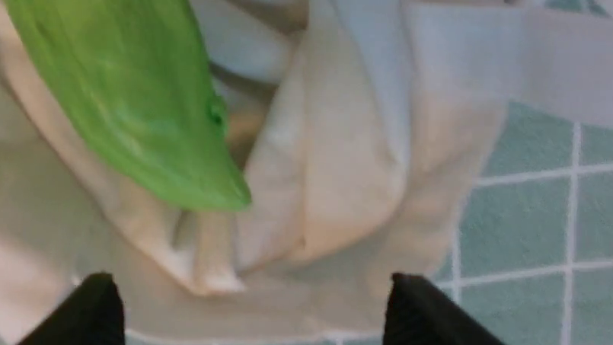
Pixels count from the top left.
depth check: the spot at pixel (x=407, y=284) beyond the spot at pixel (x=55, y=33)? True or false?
false

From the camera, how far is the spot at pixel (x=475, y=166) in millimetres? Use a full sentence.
By my estimate, the spot at pixel (x=475, y=166) is 193 millimetres from the camera.

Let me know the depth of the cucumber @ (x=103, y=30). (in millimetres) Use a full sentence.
The image puts the cucumber @ (x=103, y=30) at a depth of 159 millimetres.

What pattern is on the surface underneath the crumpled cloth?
It has a grid of pale lines forming squares.

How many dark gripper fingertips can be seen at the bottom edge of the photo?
Two

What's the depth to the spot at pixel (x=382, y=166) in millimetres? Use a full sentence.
Along the camera's viewing axis, the spot at pixel (x=382, y=166) is 201 millimetres out.

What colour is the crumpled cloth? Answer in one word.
White

